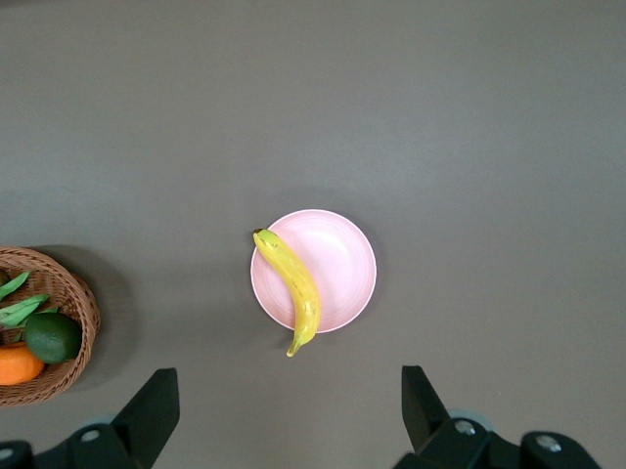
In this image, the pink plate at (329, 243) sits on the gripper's right.
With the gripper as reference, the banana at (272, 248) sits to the left.
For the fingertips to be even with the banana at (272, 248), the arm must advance 399 mm.
